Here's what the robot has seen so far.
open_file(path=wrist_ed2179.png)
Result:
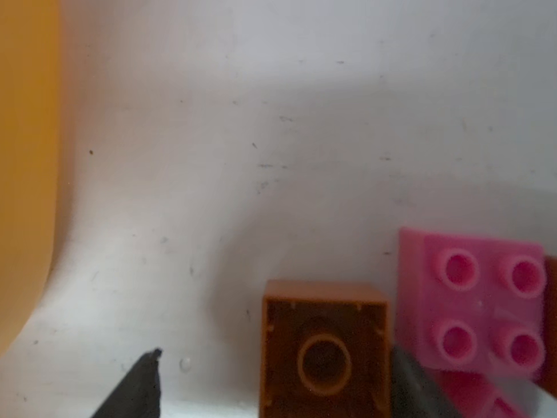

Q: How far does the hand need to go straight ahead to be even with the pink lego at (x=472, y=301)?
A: 0.4 inches
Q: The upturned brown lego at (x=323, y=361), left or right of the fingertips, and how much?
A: 0.5 inches to the right
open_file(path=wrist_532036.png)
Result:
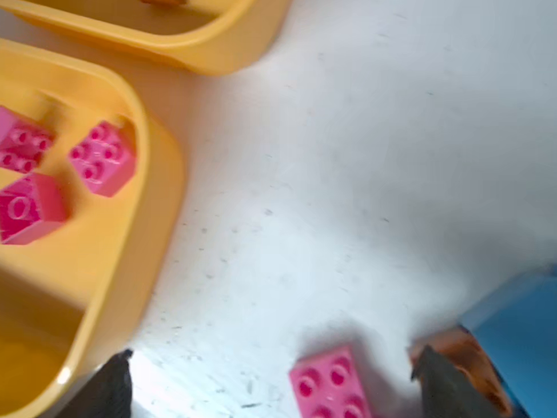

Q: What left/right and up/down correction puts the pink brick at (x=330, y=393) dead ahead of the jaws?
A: 1.0 inches to the right, 3.4 inches down
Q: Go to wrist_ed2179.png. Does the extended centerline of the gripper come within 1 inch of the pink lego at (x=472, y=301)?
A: nope
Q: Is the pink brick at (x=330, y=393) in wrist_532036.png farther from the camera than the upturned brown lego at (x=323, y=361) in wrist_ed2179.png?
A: yep
